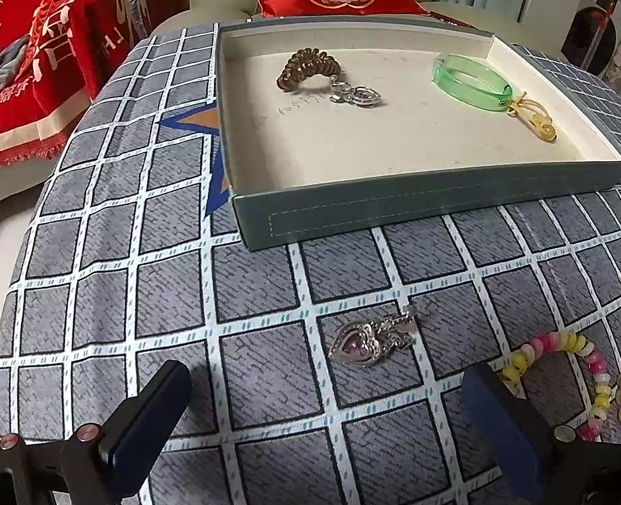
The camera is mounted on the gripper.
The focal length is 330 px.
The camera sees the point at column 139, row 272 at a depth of 5.5 inches.
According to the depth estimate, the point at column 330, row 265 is 5.5 inches from the camera.
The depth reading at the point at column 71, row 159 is 7.1 inches.
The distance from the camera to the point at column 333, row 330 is 4.9 inches.
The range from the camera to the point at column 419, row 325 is 4.9 inches.
